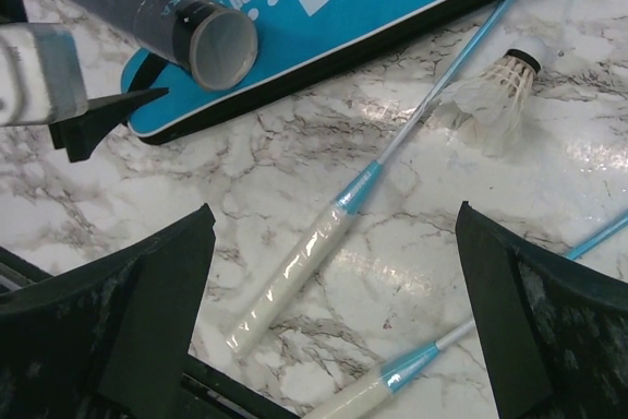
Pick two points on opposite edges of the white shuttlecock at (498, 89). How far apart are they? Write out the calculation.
Actual size: about 8.4 cm
Opposite edges: (464, 137), (536, 38)
Apparent size = sqrt((536 - 464)^2 + (137 - 38)^2) = 122 px
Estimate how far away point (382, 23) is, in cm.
33.0
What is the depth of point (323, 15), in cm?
35.7
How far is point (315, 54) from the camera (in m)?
0.35
